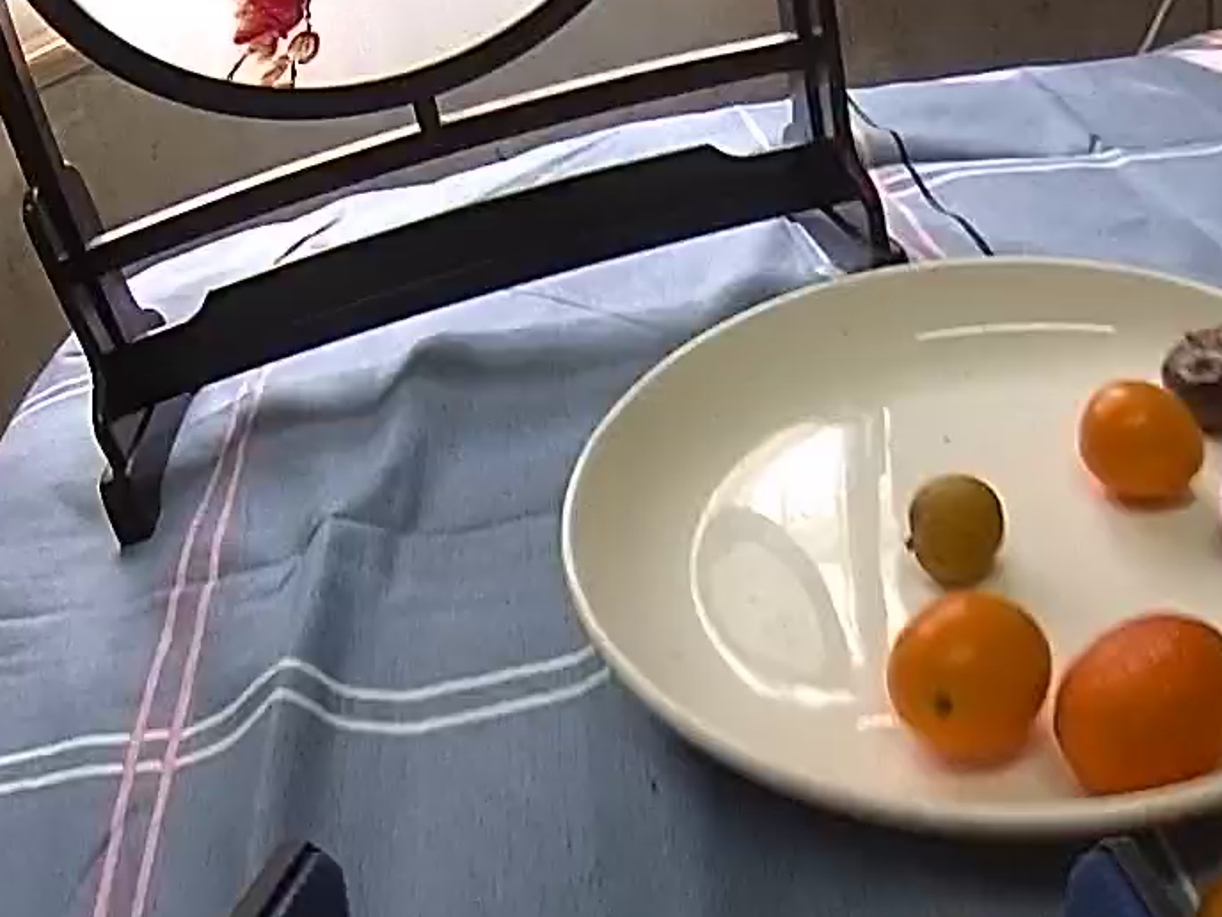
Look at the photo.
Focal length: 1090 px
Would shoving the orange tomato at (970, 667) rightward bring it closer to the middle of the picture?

no

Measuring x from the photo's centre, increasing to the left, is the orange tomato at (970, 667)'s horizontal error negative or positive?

negative

